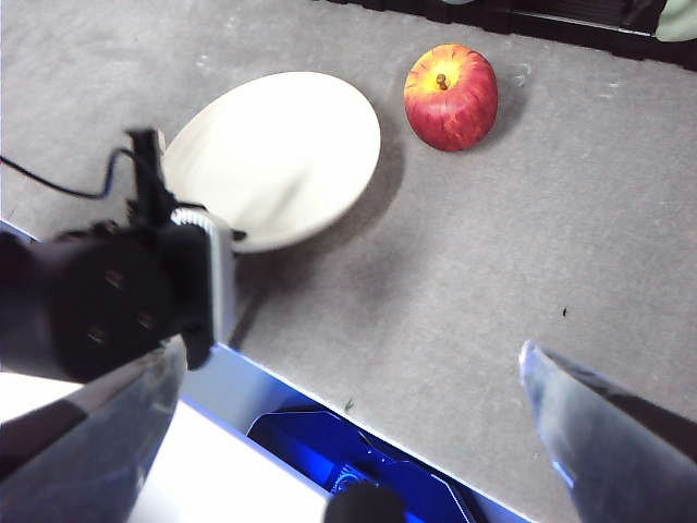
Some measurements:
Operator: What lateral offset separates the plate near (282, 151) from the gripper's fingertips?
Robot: left: 6.8 cm
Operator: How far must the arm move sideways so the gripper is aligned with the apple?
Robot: right: 6.7 cm
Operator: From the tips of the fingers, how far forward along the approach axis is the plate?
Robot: 34.5 cm
